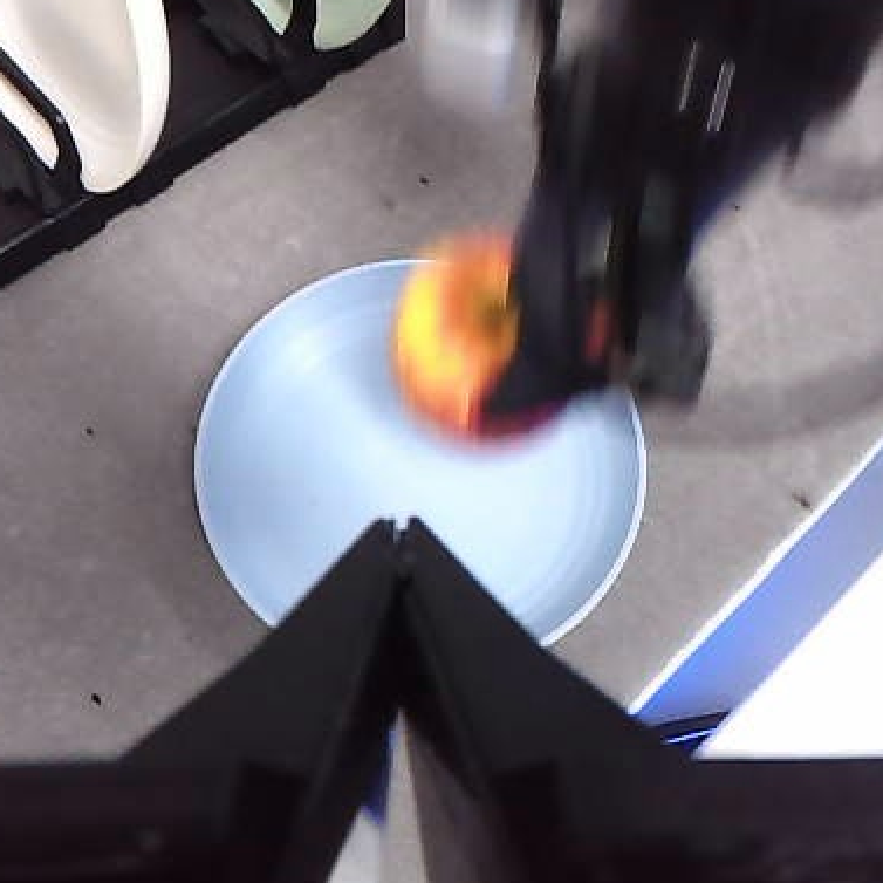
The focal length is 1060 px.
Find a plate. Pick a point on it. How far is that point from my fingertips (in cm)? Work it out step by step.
Where the fingertips would meet: pixel (405, 594), depth ≈ 12.3 cm
Plate: pixel (315, 453), depth ≈ 48.9 cm
Forward = object depth - fingertip depth = 48.9 - 12.3 = 36.6 cm
Right of the fingertips ≈ -3.9 cm
Down from the fingertips ≈ 2.3 cm
Distance = √(forward² + right² + down²) = √(36.6² + (-3.9)² + 2.3²) = 36.9 cm
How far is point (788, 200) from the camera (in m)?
0.56
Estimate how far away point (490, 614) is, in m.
0.10
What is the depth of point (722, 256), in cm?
54.8
